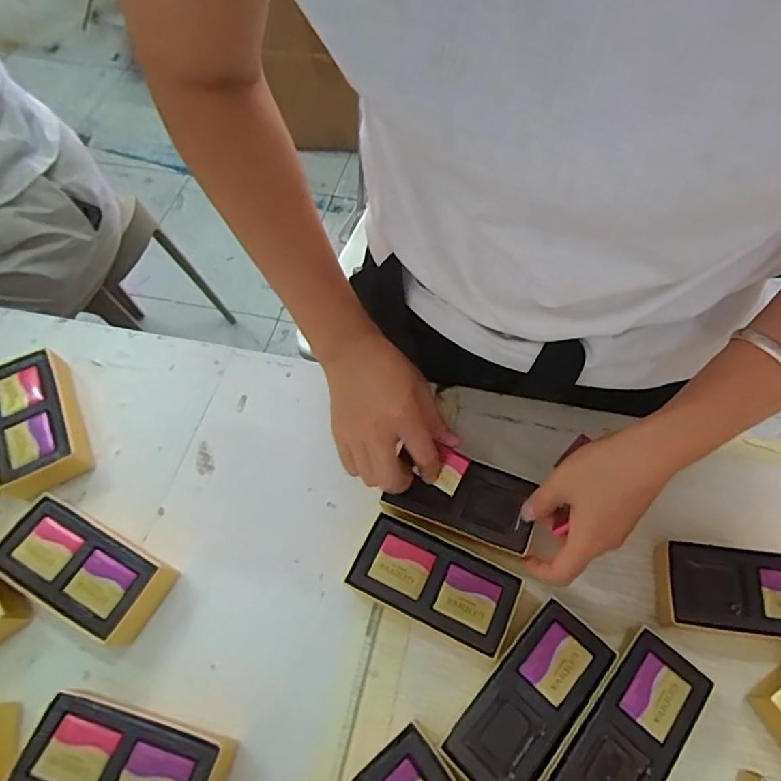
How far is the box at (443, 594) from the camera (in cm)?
38.0
